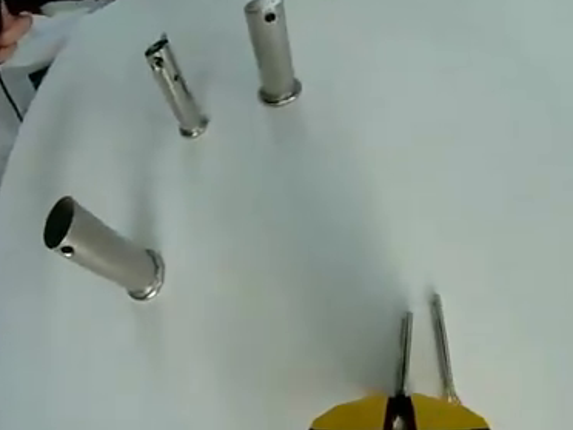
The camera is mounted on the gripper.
(1) depth from camera for pixel (250,288)
(in centimetres) Use a full sentence.
Solution: The distance between the camera and pixel (250,288) comes out to 15 cm.
(2) what is distance of the cotter pin at (444,344) to the camera
(in centimetres) Use a full sentence.
Solution: The depth at the cotter pin at (444,344) is 12 cm.
(3) Does pixel (379,278) fall at a range of less than 20 cm from the camera? (Y/N)
Solution: Y
(4) camera to pixel (456,293) distance pls
(in centimetres) Use a full sentence.
Solution: The distance from the camera to pixel (456,293) is 13 cm.
(5) Is the separation between pixel (268,313) and the camera under 8 cm? (Y/N)
Solution: N
(6) The cotter pin at (444,344) is how far from pixel (268,313)? (in centimetres) Use a full sentence.
Solution: The vector from pixel (268,313) to the cotter pin at (444,344) has a length of 8 cm.
